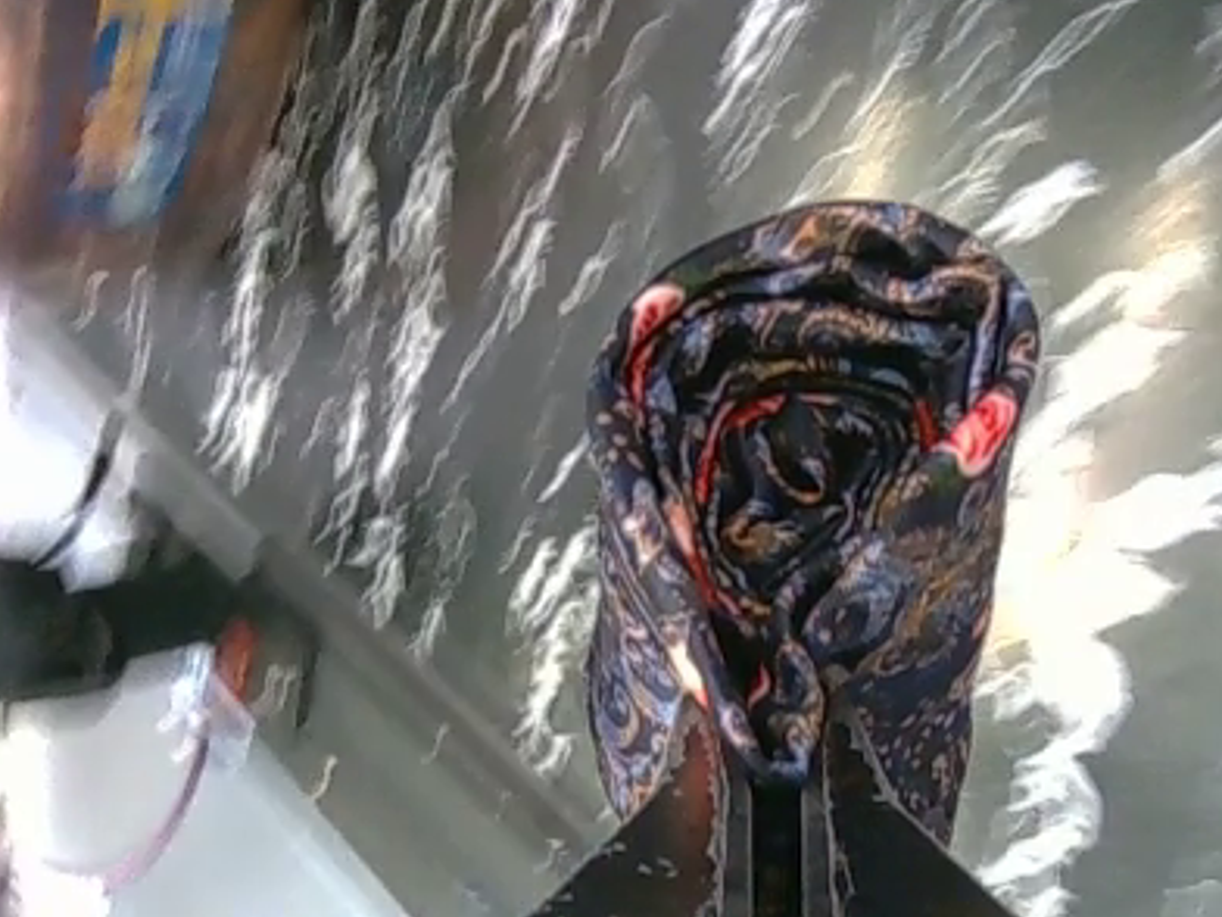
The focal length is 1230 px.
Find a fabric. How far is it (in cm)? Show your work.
Location: (805, 397)
Endpoints: (603, 515), (990, 584)
Apparent span = √((990 - 603)² + (584 - 515)²) = 393 px
True span ≈ 4.4 cm
Distance = focal length × true span / apparent span = 1230 × 4.4 / 393 = 13.8 cm
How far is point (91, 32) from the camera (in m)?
0.472
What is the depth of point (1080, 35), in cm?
31.9
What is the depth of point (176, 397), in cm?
66.6
